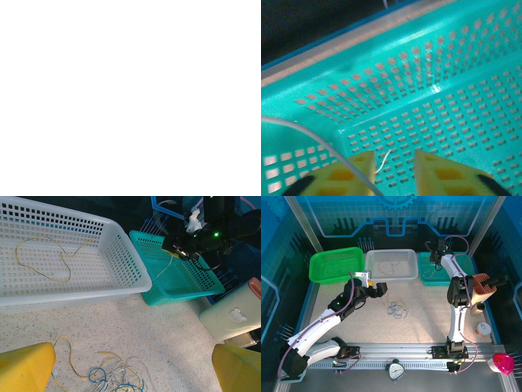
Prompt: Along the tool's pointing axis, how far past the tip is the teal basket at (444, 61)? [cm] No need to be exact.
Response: 9 centimetres

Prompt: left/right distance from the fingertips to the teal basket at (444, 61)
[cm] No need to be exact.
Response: 5 centimetres to the right

